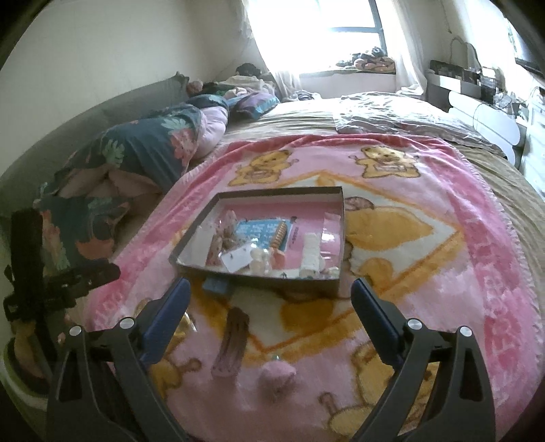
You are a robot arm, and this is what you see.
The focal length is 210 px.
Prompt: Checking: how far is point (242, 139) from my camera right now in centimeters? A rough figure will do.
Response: 98

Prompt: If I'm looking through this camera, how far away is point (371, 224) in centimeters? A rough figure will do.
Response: 36

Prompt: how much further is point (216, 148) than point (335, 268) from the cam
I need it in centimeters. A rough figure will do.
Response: 65

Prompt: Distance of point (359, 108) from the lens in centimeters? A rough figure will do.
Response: 102

